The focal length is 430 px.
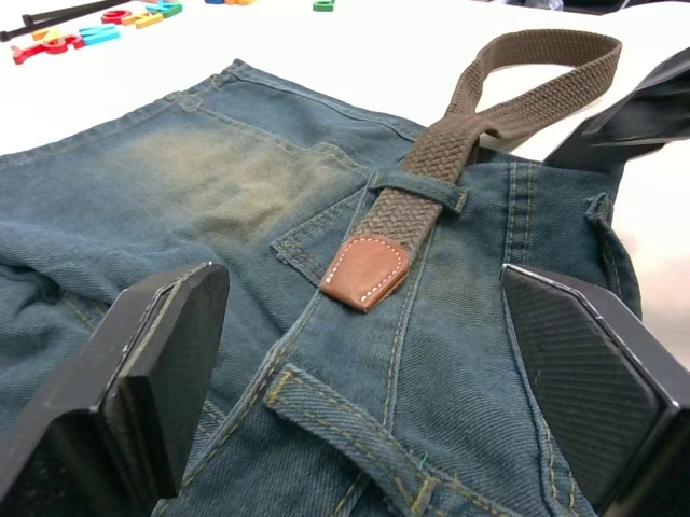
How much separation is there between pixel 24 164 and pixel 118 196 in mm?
95

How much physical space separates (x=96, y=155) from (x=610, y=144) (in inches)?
12.52

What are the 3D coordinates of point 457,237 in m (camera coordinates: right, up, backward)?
(0.059, 0.011, -0.216)

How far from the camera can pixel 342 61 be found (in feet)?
1.430

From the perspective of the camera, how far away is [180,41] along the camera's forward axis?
50.1 cm

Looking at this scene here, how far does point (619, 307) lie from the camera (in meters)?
0.074

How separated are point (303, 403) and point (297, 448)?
0.014m

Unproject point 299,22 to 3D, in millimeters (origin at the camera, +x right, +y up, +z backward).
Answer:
(-54, 305, -543)

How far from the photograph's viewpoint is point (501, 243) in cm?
21.2

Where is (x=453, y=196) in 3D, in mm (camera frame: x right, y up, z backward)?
(60, 33, -228)

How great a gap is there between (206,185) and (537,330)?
0.231 meters

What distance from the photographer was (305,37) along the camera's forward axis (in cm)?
49.8

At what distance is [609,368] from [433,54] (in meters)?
0.450

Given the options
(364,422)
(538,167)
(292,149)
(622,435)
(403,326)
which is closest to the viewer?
(622,435)

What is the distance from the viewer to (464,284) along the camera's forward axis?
192mm

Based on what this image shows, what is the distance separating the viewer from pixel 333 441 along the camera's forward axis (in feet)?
0.426

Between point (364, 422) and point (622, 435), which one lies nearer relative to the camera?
point (622, 435)

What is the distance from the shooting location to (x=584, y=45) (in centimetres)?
41.2

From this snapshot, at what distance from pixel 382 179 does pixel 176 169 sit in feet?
0.467

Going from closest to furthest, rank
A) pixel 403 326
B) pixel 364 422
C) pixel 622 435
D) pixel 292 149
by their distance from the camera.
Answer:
pixel 622 435, pixel 364 422, pixel 403 326, pixel 292 149

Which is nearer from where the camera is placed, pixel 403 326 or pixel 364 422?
pixel 364 422

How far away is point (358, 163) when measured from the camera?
0.924ft

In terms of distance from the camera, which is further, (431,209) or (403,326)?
(431,209)
